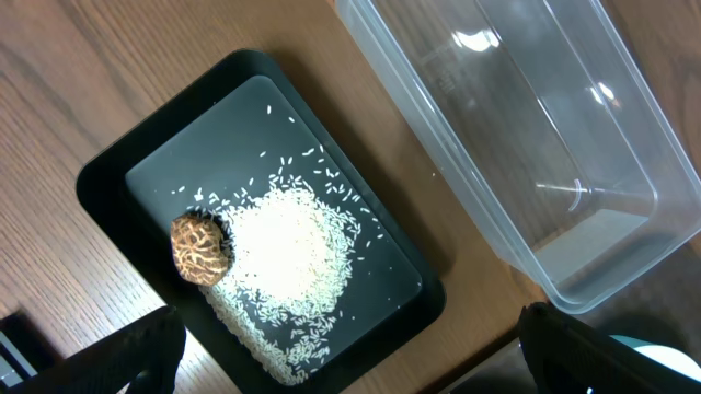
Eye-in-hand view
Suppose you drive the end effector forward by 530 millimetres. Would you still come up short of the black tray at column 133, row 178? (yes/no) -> No.
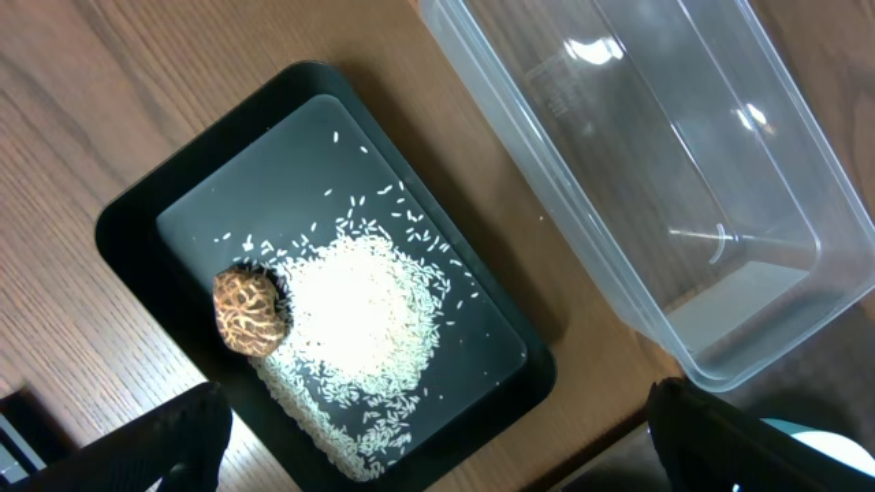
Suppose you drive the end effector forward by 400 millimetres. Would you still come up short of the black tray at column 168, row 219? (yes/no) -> No.
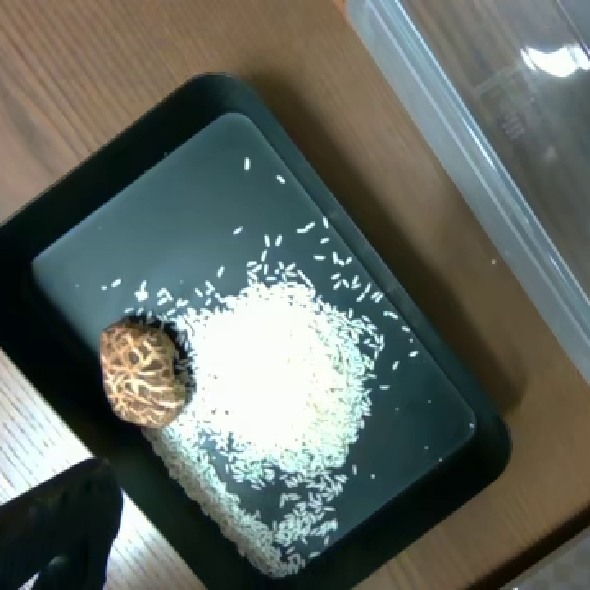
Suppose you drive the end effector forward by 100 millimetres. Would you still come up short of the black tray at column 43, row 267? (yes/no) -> Yes.
